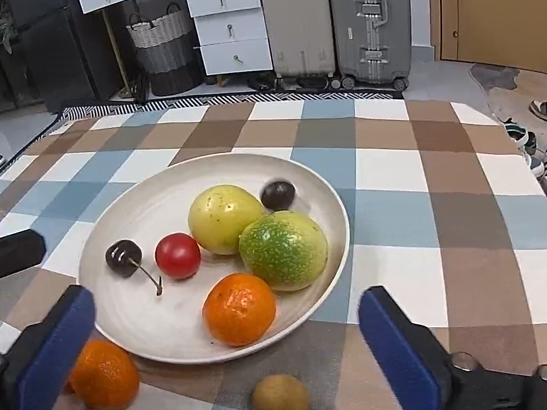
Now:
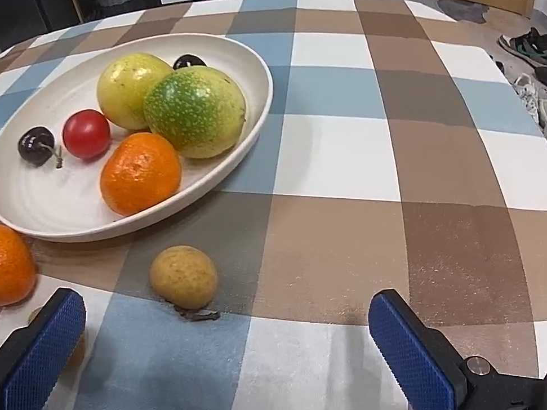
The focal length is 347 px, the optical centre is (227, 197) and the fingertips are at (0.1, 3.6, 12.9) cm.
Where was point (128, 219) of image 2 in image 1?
[233, 352]
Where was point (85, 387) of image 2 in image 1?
out of view
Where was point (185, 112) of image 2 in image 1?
[283, 260]
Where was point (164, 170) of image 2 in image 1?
[265, 312]
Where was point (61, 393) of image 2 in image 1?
out of view
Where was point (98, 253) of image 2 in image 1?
[198, 371]
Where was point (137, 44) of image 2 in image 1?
[216, 160]
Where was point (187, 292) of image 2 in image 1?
out of view
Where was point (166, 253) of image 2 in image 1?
[268, 382]
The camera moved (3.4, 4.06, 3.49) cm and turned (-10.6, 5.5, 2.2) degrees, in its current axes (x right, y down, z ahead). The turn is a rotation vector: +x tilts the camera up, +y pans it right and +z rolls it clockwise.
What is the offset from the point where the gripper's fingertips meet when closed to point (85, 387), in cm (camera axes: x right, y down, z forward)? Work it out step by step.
Same point in image 1: out of view, so can't triangulate
Depth by eye ≈ 12.8 cm
Right of the camera ≈ -6.3 cm
Down from the camera ≈ 8.4 cm
Offset = (right, down, depth) − fingertips = (-6.3, 8.4, 12.8) − (0.1, 3.6, 12.9) = (-6.4, 4.8, -0.1) cm
Between the fingers? no
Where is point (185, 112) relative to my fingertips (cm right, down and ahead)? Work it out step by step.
Same point in image 1: (283, 260)
Lens distortion: small
Corrected for the turn = (283, 260) rotated by (10.6, -5.5, -2.2) degrees = (250, 193)
Disparity in y = 193 − 112 = 81 px
Pixels from centre = 193 − 197 = -4 px
Depth = (focal length × move down − pixels from centre × move ahead) / disparity = (347 × 4.06 − (-4) × 3.49) / 81 = (1408.82 − (-13.96)) / 81 = 1422.78 / 81 = 17.6 cm
Right of the camera = (x − centre x) × depth / focal length = (185 − 227) × 17.6 / 347 = -2.1 cm
Down from the camera = (y − centre y) × depth / focal length = (112 − 197) × 17.6 / 347 = -4.3 cm
Offset = (right, down, depth) − fingertips = (-2.1, -4.3, 17.6) − (0.1, 3.6, 12.9) = (-2.2, -7.9, 4.7) cm
Between the fingers? no
